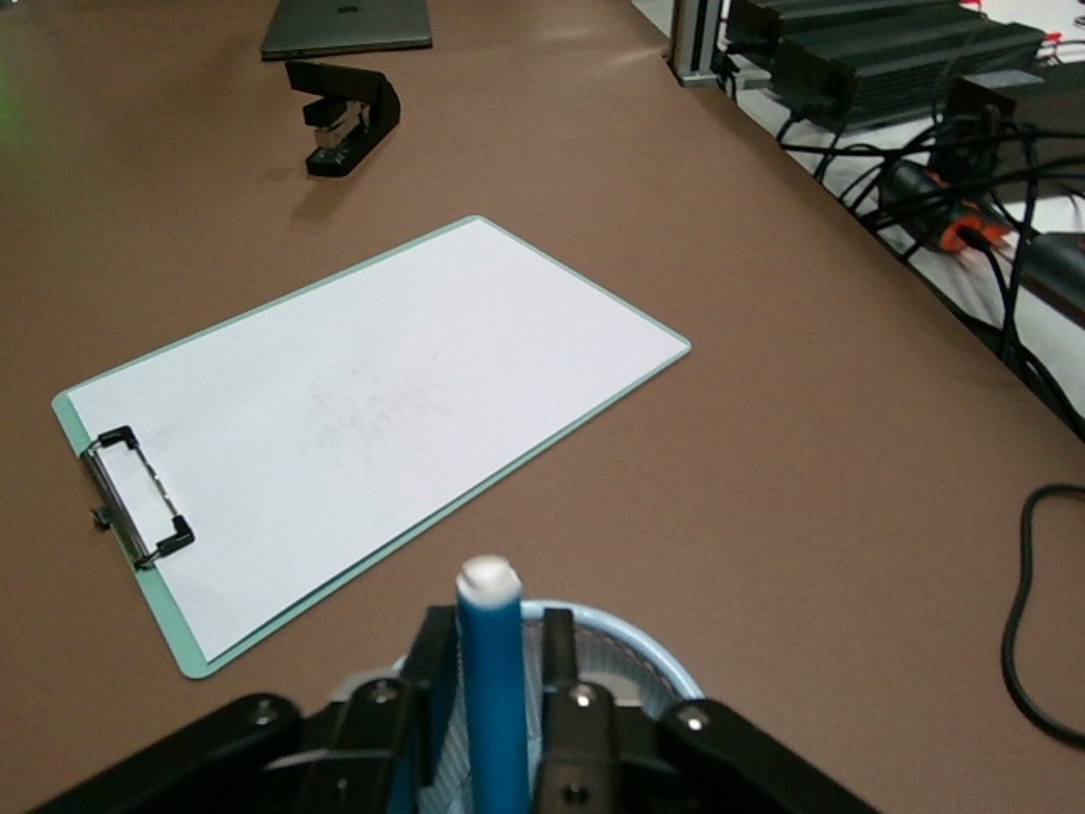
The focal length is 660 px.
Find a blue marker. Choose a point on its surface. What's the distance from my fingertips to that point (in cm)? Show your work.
Where the fingertips would meet: at (503, 648), depth ≈ 16.4 cm
Blue marker: at (497, 694), depth ≈ 13.4 cm
Forward = object depth - fingertip depth = 13.4 - 16.4 = -3.0 cm
Right of the fingertips ≈ 0.1 cm
Down from the fingertips ≈ -0.1 cm
Straight-line distance = √(forward² + right² + down²) = √((-3.0)² + 0.1² + (-0.1)²) = 3.0 cm
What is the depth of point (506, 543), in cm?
30.3
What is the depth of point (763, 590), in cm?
28.3
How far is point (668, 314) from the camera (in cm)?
42.5
